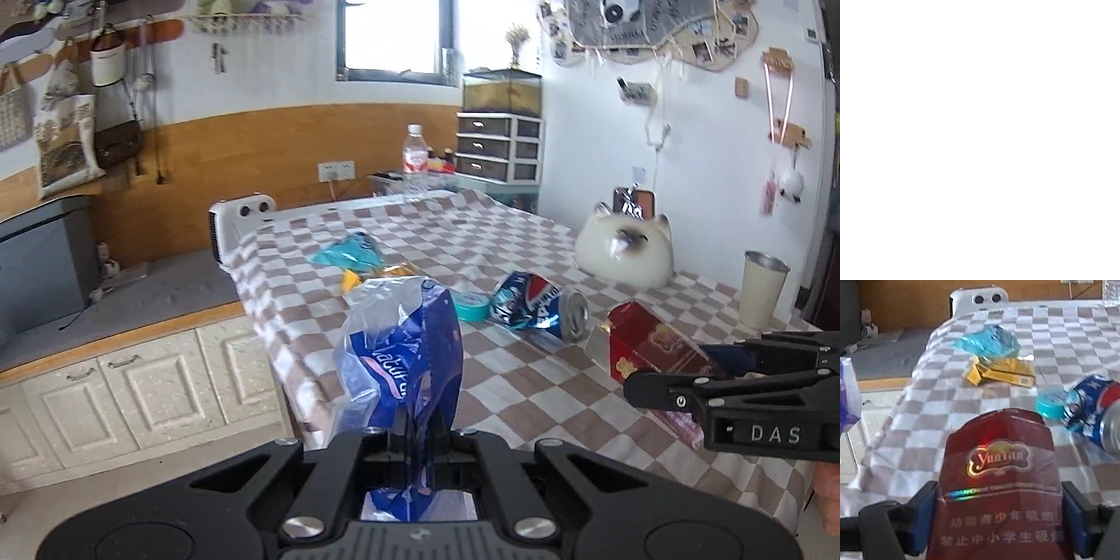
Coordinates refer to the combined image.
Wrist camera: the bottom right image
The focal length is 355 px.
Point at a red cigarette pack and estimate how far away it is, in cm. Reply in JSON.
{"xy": [1001, 494], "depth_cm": 11.8}
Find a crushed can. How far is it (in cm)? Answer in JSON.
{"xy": [1108, 421], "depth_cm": 31.6}
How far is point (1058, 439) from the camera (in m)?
0.37
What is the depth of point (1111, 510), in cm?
9.4
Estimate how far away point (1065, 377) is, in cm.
52.2
